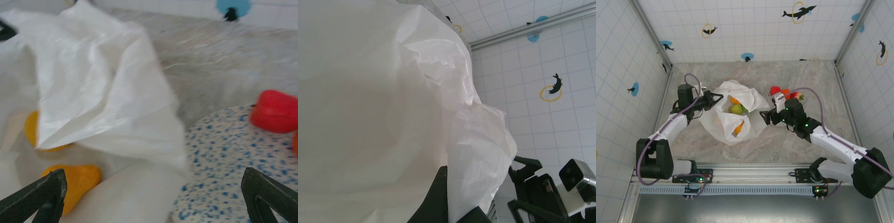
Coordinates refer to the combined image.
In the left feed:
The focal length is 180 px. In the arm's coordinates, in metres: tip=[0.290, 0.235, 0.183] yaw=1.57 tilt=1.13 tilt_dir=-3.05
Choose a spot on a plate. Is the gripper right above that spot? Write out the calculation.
Plate: at (219, 153)
Going straight down, the gripper lands at: (180, 222)
Gap right in the picture ≈ 0.065 m
Gap up in the picture ≈ 0.087 m
Picture right, in the arm's axes = (cos(yaw), sin(yaw)) = (cos(1.57), sin(1.57)) = (0.001, 1.000)
Picture up, in the arm's axes = (-sin(yaw), cos(yaw)) = (-1.000, 0.001)
Move = gap right * picture right + gap up * picture up = 0.065 * (0.001, 1.000) + 0.087 * (-1.000, 0.001) = (-0.087, 0.065) m
Target = tip + move = (0.290, 0.235) + (-0.087, 0.065) = (0.203, 0.300) m
Length of the move = sqrt((-0.087)^2 + 0.065^2) = 0.109 m
Lined up (within 0.02 m)? 0.109 >= 0.02, so no
